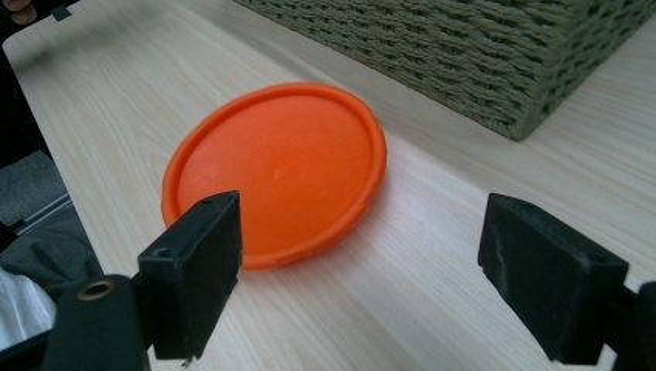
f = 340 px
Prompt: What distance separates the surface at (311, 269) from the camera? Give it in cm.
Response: 19.4 cm

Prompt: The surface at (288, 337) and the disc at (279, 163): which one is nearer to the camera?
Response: The surface at (288, 337)

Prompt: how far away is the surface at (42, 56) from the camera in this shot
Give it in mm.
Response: 420 mm

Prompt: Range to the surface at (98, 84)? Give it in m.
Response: 0.357 m

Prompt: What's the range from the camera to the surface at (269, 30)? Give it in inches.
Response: 13.8 in

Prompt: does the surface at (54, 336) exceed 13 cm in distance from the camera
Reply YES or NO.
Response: NO

